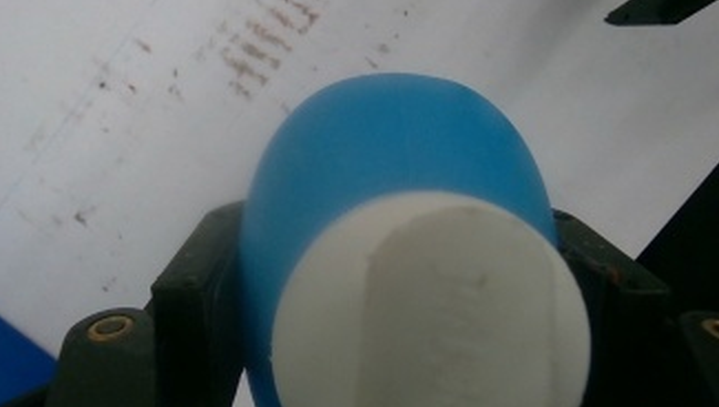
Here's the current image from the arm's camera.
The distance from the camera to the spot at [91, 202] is 26.5 cm.
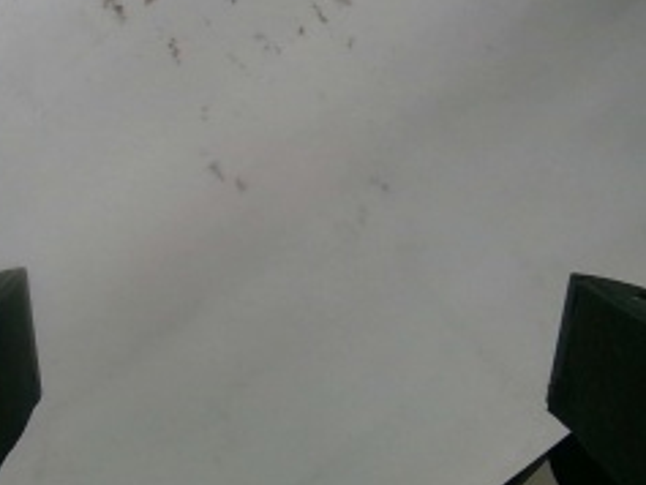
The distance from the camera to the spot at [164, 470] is 21.1 cm.
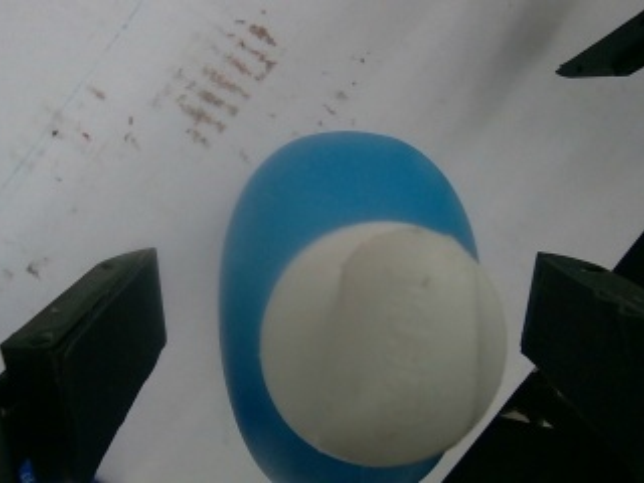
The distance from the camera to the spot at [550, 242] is 25.6 cm.
